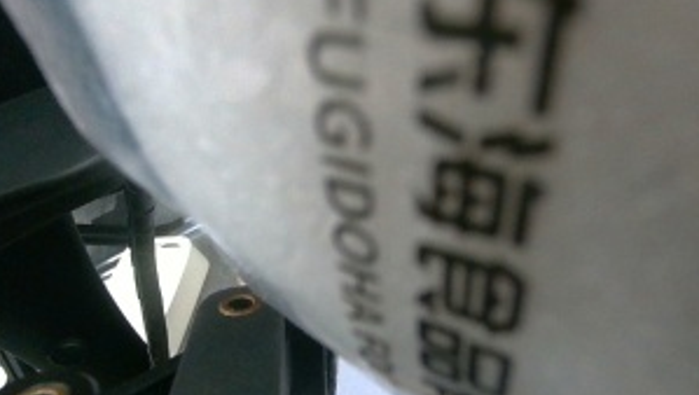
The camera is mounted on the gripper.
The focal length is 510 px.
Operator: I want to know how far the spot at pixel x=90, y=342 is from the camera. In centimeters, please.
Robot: 34 centimeters.
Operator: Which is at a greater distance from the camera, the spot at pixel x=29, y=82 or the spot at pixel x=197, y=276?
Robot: The spot at pixel x=197, y=276.
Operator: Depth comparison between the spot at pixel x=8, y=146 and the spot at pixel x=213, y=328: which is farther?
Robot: The spot at pixel x=8, y=146.
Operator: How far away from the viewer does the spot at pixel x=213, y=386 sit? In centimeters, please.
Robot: 7 centimeters.
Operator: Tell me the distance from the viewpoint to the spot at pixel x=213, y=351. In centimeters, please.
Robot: 8 centimeters.
